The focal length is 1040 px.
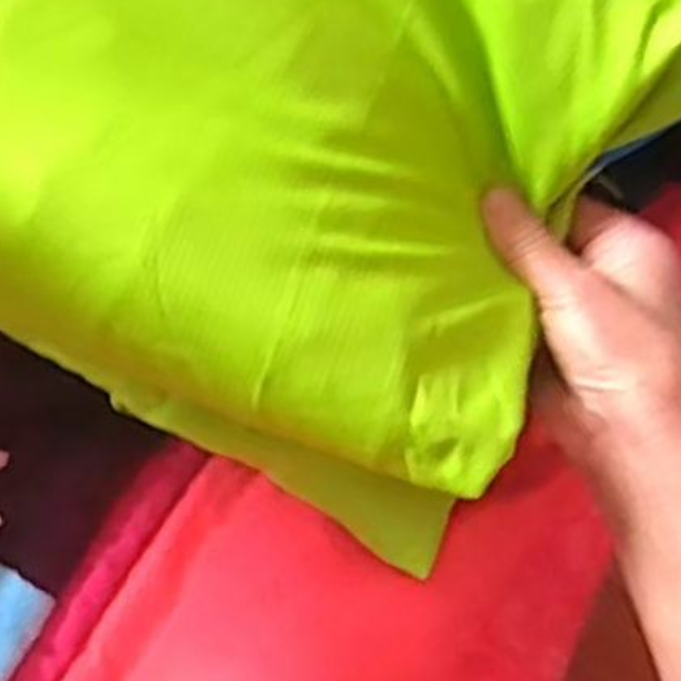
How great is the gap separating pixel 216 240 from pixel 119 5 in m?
0.092

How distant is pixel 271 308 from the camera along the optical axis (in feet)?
1.130

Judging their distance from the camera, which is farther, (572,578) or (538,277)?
(572,578)

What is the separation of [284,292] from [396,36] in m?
0.114

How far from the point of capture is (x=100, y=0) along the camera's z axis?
35.7 centimetres

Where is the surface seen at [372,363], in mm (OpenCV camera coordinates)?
(10, 7, 350)

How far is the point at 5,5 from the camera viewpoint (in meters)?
0.356

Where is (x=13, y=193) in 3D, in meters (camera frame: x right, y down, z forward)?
(-0.108, -0.048, 0.332)

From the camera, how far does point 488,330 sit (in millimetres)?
378

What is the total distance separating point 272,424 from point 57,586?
5.47 inches

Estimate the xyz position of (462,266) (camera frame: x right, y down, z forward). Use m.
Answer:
(0.043, -0.027, 0.387)

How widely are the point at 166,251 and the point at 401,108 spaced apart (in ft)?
0.362

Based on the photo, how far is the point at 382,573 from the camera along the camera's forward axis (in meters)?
0.426

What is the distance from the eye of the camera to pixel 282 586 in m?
0.427

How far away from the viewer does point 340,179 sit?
0.366m

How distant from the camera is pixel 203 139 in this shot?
34.6cm

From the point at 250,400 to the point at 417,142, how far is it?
0.385ft

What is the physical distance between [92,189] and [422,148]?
0.418 feet

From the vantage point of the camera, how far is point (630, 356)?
0.382 m
